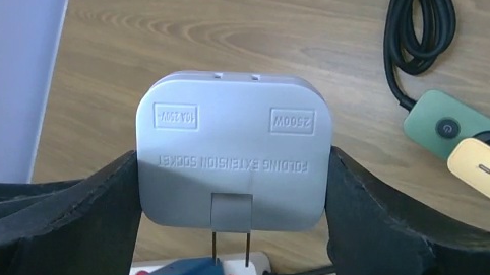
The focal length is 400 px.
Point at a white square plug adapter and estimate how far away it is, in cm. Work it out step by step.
Location: (234, 144)
Opposite edges: (137, 148), (329, 156)
Size in the image = √((329 − 137)² + (156 − 148)²) = 192 px
Actual size ≈ 6.2 cm
Depth = focal length × actual size ÷ size in the image = 400 × 6.2 ÷ 192 = 12.9 cm
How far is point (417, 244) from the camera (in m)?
0.065
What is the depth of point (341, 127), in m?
0.382
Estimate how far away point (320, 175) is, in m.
0.132
